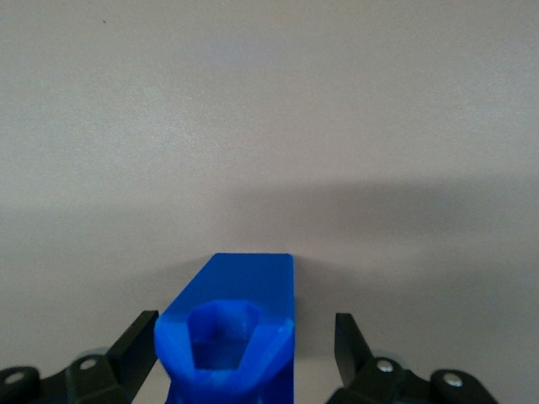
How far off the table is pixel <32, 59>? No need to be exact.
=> approximately 0 centimeters
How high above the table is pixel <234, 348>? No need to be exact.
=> approximately 7 centimeters
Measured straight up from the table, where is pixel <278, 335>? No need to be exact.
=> approximately 8 centimeters
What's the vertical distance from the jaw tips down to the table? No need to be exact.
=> approximately 3 centimeters
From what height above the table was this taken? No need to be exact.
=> approximately 18 centimeters
